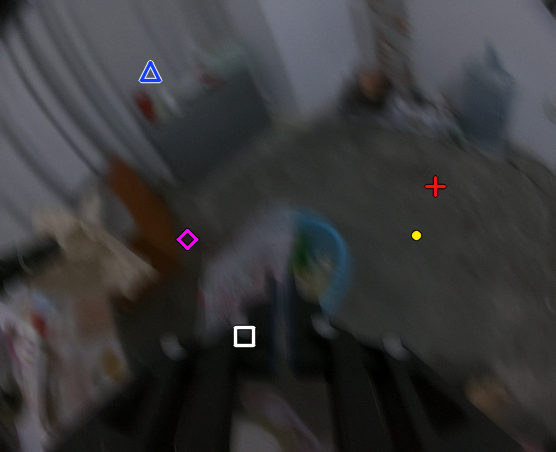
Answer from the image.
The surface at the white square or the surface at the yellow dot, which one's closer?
The surface at the white square
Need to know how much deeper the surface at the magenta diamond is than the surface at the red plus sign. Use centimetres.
~25.9 centimetres
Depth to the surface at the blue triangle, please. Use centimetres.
~83.3 centimetres
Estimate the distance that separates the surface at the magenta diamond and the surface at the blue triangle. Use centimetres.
~89.9 centimetres
